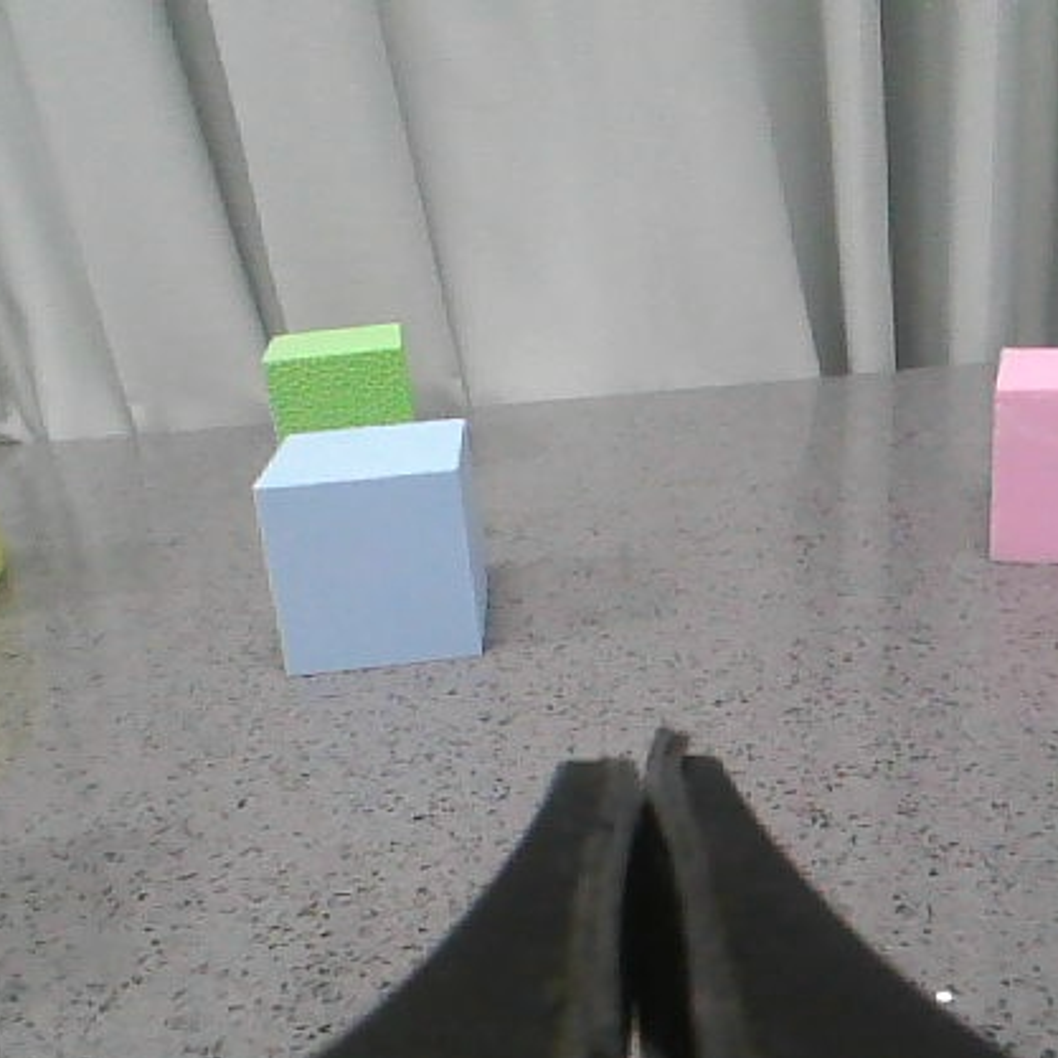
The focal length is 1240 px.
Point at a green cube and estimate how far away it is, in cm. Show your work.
Location: (333, 379)
Edge pixels: (269, 387), (408, 369)
Span in the image = sqrt((408 - 269)**2 + (387 - 369)**2) = 140 px
Actual span ~ 6.0 cm
Distance from the camera = focal length * actual span / span in the image = 1240 * 6.0 / 140 = 53.1 cm
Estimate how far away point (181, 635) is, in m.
0.42
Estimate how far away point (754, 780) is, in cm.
30.6
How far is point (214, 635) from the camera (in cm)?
42.0
